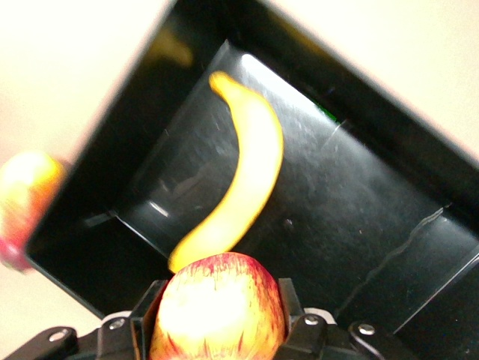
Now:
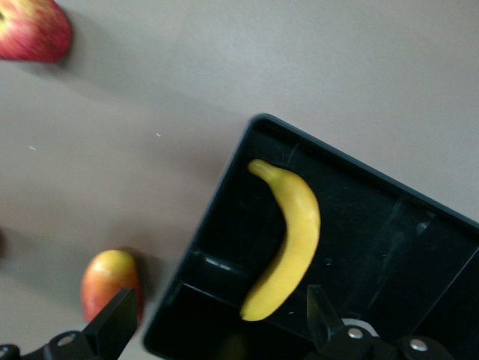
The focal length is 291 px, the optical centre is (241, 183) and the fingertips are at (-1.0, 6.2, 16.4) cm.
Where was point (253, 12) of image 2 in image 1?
out of view
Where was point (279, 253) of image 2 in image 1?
[226, 193]
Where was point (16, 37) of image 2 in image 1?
out of view
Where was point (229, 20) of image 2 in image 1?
out of view
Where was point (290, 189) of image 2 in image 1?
[251, 110]
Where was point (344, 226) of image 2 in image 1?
[316, 183]
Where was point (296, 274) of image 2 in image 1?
[239, 220]
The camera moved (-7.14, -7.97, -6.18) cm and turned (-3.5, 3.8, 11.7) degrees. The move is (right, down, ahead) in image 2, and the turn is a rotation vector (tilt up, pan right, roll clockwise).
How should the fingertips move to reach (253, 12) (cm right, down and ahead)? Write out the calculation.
In image 1: out of view, so can't triangulate
Estimated depth ~ 28.3 cm
Right of the camera ~ 1.1 cm
Down from the camera ~ -16.8 cm
From the fingertips = (right, down, depth) - fingertips = (1.1, -16.8, 28.3) - (-1.0, 6.2, 16.4) = (2.1, -23.0, 11.9) cm
If I closed now, would that point be between the fingertips? no
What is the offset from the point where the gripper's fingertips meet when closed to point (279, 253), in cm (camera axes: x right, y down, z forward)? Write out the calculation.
In image 1: (226, 193)
Lens distortion: small
Without the rotation = (226, 193) rotated by (3.5, -3.8, -11.7) degrees = (207, 180)
Parallax in y = 180 - 253 = -73 px
Pixels from centre = 180 - 183 = -3 px
Depth = (focal length * move down - pixels from centre * move ahead) / parallax = (291 * (-7.97) - (-3) * (-6.18)) / (-73) = (-2319.27 - 18.54) / (-73) = -2337.81 / (-73) = 32.0 cm
Right of the camera = (x - centre x) * depth / focal length = (279 - 241) * 32.0 / 291 = 4.2 cm
Down from the camera = (y - centre y) * depth / focal length = (253 - 183) * 32.0 / 291 = 7.7 cm
From the fingertips = (right, down, depth) - fingertips = (4.2, 7.7, 32.0) - (-1.0, 6.2, 16.4) = (5.2, 1.5, 15.6) cm
If I closed now, would that point be between the fingertips? no
